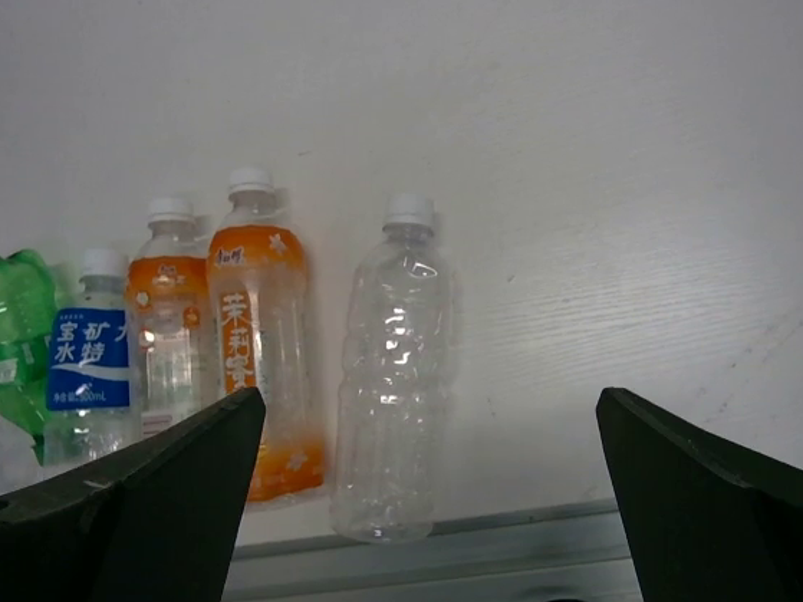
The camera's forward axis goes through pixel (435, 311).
Query: What is the camera-relative position of the green bottle, in m, with the axes x forward, y right, z down?
Result: (0.401, -0.304, -0.014)
